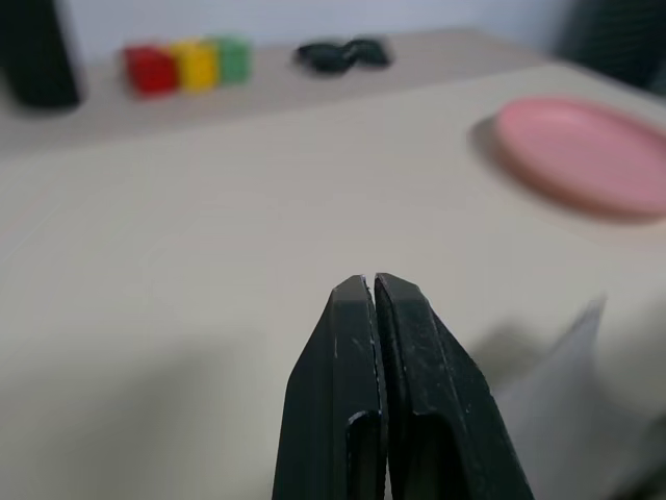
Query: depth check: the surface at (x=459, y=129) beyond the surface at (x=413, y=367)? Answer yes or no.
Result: yes
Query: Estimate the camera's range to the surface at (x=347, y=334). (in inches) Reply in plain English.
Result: Roughly 2.8 inches.
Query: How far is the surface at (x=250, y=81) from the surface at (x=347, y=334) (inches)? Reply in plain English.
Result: They're about 16.7 inches apart.
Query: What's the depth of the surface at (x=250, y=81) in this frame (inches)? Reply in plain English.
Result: About 17.1 inches from the camera.
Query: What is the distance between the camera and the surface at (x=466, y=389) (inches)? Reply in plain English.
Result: Looks like 2.5 inches.
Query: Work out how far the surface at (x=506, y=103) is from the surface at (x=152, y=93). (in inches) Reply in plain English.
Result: Looks like 14.8 inches.
